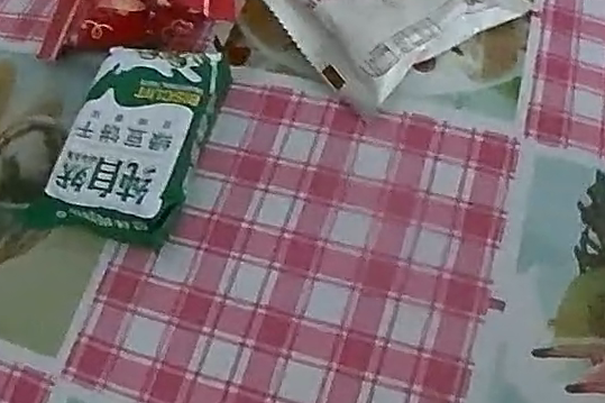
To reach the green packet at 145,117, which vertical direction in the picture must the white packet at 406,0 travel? Down
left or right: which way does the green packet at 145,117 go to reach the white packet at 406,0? Right
